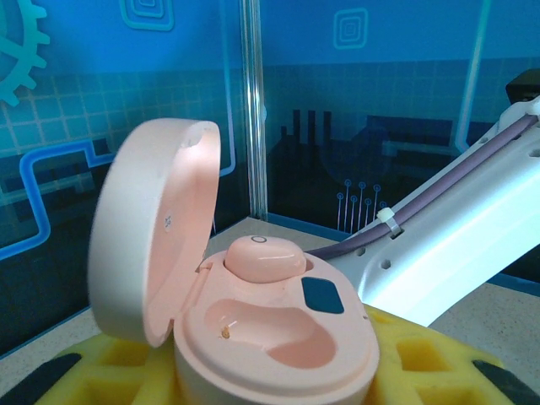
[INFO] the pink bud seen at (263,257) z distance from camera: 7.8cm
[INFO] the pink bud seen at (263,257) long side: 2.0cm
